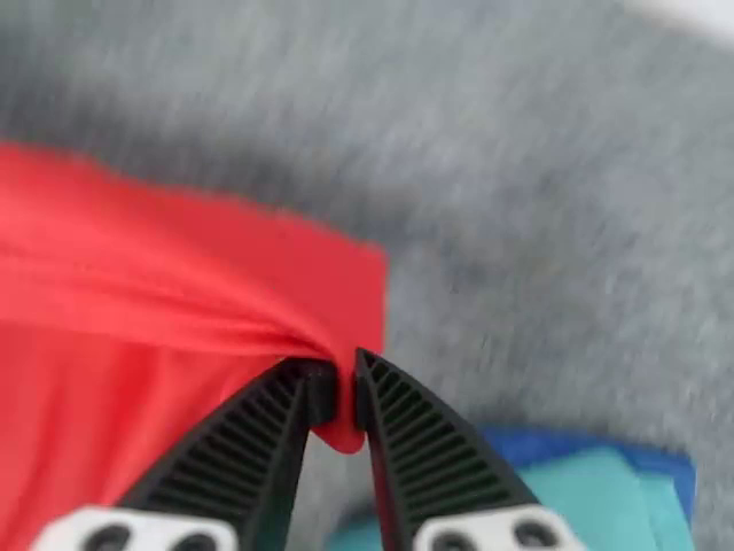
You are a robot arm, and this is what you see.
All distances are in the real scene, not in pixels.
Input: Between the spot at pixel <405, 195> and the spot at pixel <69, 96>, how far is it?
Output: 16.7 cm
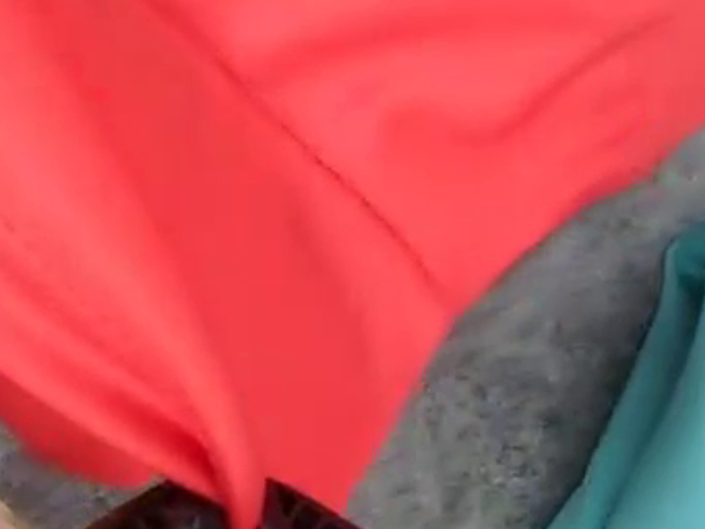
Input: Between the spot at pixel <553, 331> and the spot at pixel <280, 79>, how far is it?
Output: 8.6 cm
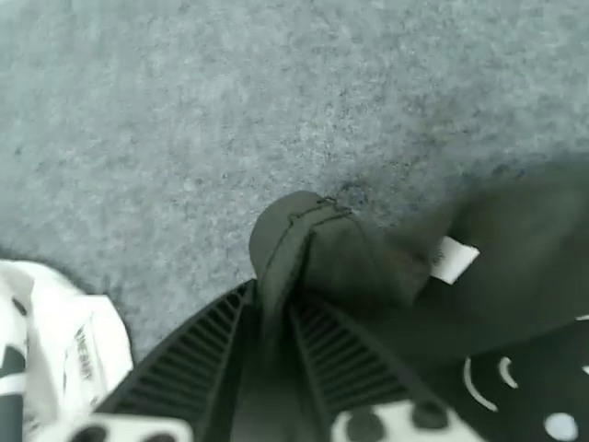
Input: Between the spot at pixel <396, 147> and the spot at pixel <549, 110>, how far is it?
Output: 7.4 cm
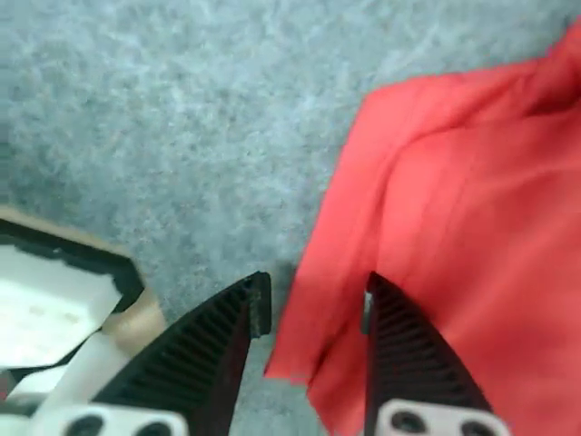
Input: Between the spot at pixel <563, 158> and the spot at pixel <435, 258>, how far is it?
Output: 4.0 cm
